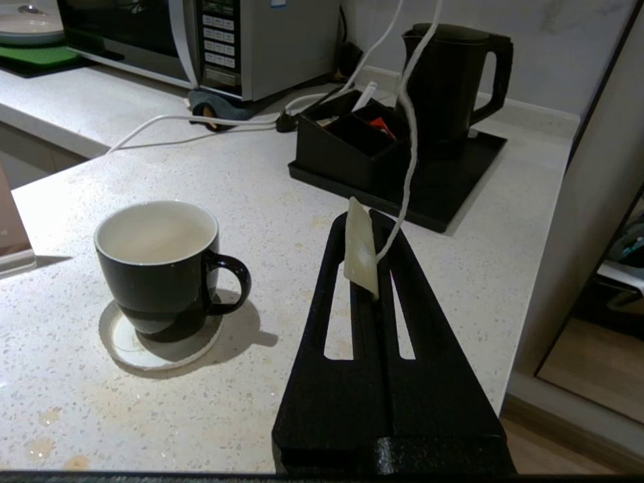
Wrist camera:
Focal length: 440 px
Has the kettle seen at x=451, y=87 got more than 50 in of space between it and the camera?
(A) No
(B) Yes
(A) No

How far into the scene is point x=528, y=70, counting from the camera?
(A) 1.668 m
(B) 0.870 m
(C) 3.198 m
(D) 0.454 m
(B) 0.870 m

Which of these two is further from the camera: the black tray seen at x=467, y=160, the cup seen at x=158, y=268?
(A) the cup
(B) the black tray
(B) the black tray

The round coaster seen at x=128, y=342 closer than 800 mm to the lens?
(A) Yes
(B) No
(A) Yes

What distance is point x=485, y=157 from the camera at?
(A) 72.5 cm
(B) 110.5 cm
(A) 72.5 cm

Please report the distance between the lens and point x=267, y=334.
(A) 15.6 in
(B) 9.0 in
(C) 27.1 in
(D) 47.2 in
(A) 15.6 in

